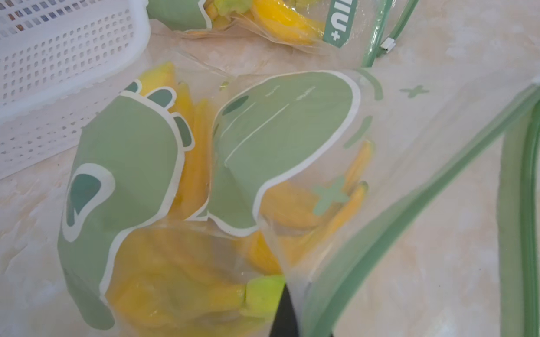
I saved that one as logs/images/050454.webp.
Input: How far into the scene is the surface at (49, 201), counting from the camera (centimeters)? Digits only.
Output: 32.8
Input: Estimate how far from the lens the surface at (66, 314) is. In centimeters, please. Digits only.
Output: 28.6
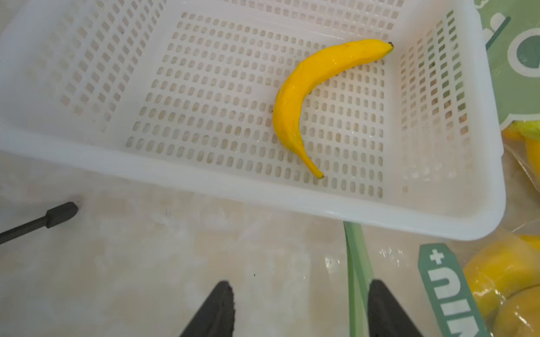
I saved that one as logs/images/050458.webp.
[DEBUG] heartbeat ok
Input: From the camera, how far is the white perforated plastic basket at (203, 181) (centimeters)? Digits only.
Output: 18.4
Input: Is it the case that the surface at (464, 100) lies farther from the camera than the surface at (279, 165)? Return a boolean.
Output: false
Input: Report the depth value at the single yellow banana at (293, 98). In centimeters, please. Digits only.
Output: 28.2
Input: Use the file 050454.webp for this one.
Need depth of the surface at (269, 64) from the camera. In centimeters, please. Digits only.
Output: 34.1
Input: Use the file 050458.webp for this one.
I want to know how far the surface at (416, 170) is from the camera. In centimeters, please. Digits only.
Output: 26.6
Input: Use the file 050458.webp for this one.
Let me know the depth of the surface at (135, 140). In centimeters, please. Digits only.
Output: 29.9
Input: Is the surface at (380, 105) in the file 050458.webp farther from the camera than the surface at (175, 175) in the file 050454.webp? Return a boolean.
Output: true
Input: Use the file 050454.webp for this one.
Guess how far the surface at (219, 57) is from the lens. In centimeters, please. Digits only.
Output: 35.8
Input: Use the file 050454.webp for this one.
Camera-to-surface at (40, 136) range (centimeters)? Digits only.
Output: 28.9
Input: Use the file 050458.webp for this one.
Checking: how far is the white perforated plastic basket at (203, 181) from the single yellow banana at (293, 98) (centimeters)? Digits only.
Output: 13.7
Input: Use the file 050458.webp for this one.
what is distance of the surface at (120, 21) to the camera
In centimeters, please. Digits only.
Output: 28.5
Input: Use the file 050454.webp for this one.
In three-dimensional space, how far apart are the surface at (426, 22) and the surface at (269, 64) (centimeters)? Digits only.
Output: 20.1
